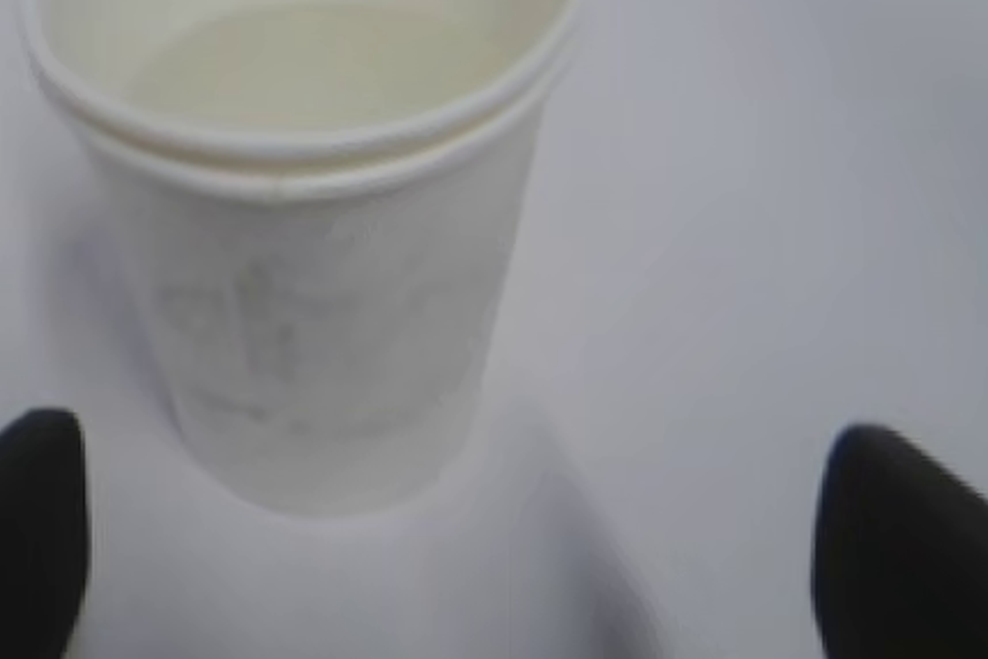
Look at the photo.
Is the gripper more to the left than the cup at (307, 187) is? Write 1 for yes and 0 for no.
0
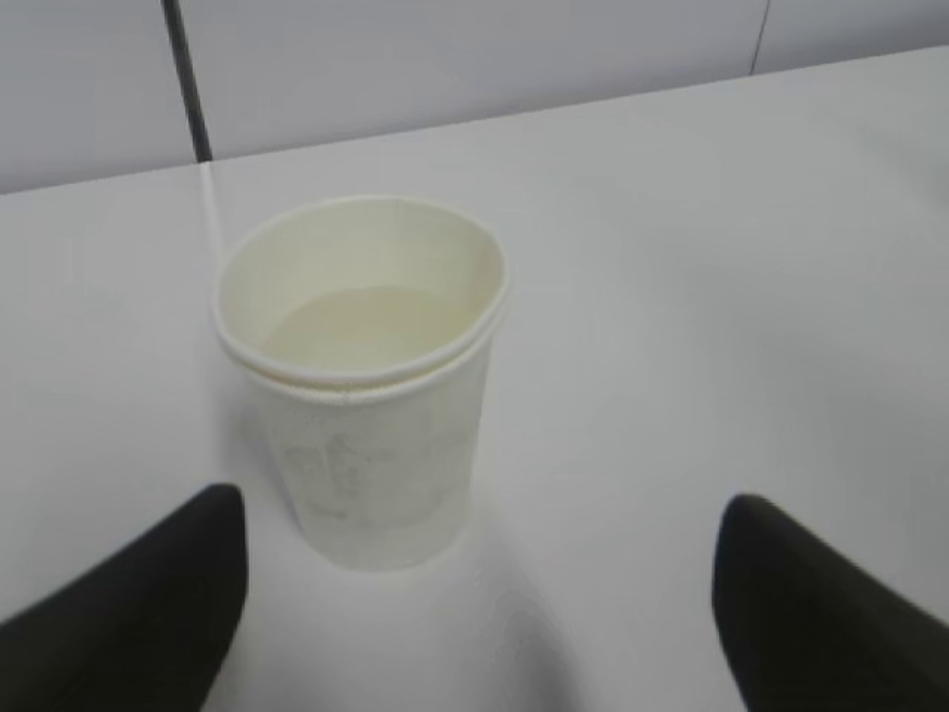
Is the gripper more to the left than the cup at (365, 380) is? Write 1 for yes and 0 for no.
0
